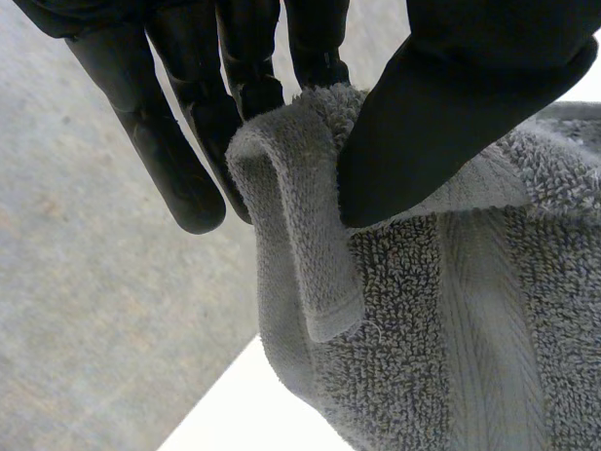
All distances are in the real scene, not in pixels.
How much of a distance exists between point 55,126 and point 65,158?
0.172 feet

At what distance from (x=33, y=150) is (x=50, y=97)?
3.45 inches

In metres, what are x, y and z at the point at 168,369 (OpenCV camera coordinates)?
(-0.231, 0.253, 0.666)

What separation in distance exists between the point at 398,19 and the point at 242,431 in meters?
0.903

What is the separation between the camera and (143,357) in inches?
25.60

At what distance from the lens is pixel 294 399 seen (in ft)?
1.607

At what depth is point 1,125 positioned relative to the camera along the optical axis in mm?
575

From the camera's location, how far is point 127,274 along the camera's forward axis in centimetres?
64.3

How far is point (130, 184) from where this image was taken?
64.7 cm

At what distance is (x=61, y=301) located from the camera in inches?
23.75

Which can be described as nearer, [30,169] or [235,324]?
[30,169]

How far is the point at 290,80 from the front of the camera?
77.2 centimetres

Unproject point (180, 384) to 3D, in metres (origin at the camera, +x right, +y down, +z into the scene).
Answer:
(-0.212, 0.282, 0.673)

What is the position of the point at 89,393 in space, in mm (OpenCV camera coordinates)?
(-343, 273, 617)

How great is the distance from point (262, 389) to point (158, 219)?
33.2 cm

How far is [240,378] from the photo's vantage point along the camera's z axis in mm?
640

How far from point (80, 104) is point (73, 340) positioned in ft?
1.249

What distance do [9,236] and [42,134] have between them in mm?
164

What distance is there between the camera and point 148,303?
655 millimetres

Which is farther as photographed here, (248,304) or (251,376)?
(248,304)

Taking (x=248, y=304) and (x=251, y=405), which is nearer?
(x=251, y=405)
